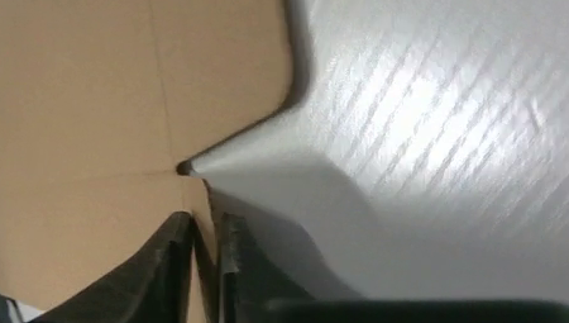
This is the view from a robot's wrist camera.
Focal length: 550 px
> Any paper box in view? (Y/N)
Y.
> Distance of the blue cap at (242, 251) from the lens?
Not in this picture.
